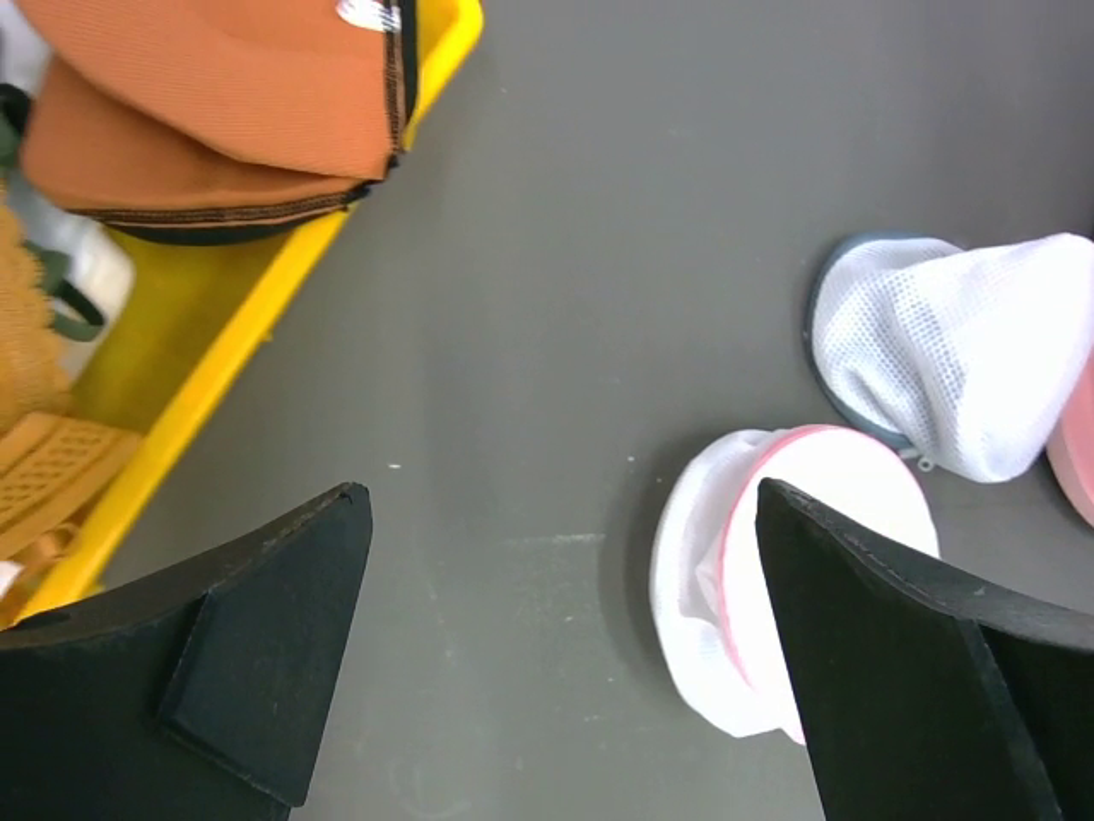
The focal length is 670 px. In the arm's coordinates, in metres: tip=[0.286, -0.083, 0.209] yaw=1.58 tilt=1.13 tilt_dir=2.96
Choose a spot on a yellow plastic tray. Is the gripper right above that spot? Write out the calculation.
Yellow plastic tray: pixel (187, 342)
Going straight down, the gripper lands at: (421, 533)
Gap right in the image ~ -0.109 m
Gap up in the image ~ 0.080 m
Image right, in the arm's axes = (cos(yaw), sin(yaw)) = (cos(1.58), sin(1.58)) = (-0.009, 1.000)
Image up, in the arm's axes = (-sin(yaw), cos(yaw)) = (-1.000, -0.009)
Move = gap right * image right + gap up * image up = -0.109 * (-0.009, 1.000) + 0.080 * (-1.000, -0.009) = (-0.079, -0.110) m
New position = tip + move = (0.286, -0.083) + (-0.079, -0.110) = (0.207, -0.193) m
Distance to move = sqrt((-0.079)**2 + (-0.110)**2) = 0.135 m
Lined up (within 0.02 m)? 0.135 >= 0.02, so no
